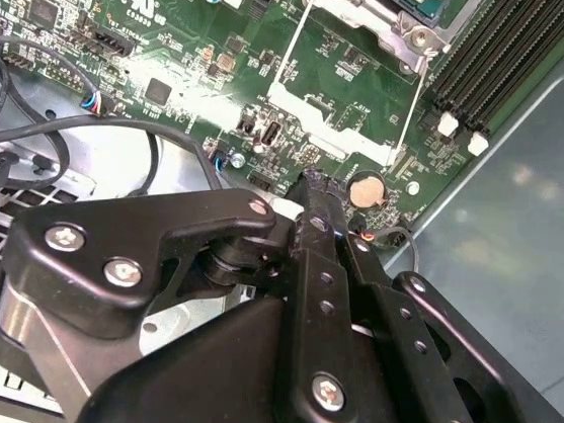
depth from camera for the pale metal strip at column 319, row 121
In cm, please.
Approx. 21 cm

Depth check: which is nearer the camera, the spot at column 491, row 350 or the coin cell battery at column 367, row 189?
The spot at column 491, row 350

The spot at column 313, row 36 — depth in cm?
Approx. 19 cm

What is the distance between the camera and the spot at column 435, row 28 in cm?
Approx. 19 cm

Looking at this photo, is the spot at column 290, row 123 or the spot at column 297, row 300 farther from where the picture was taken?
The spot at column 290, row 123

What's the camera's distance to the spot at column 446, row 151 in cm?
Approx. 22 cm

